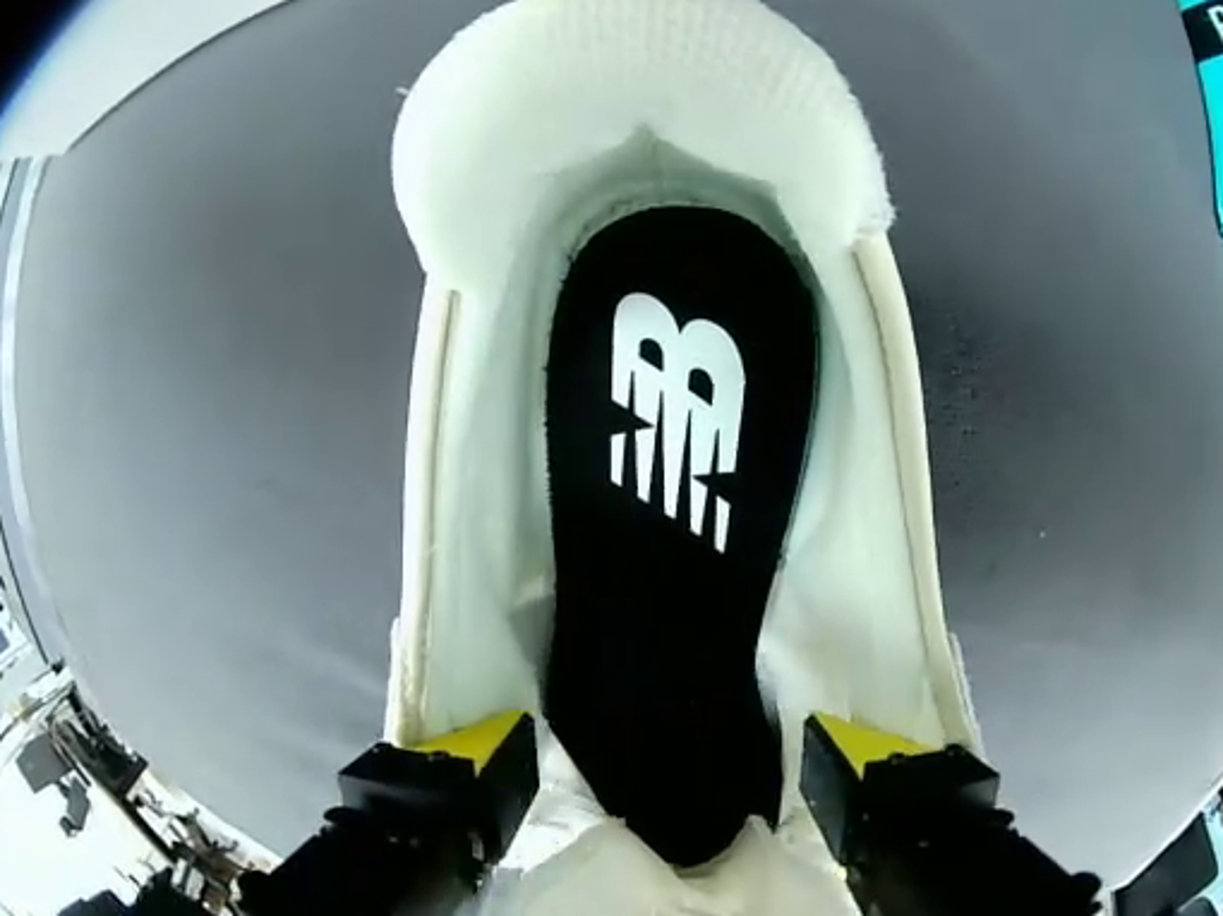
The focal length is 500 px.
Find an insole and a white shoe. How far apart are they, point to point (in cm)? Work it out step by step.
Insole: at (679, 375), depth ≈ 10.6 cm
White shoe: at (670, 523), depth ≈ 12.0 cm
Gap in the image plane ≈ 3.2 cm
Depth gap = 12.0 − 10.6 = 1.4 cm
Total distance = √(gap in the image plane² + depth gap²) = √(3.2² + 1.4²) = 3.5 cm
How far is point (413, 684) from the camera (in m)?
0.08
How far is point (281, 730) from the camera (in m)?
0.22
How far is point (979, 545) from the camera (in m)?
0.16
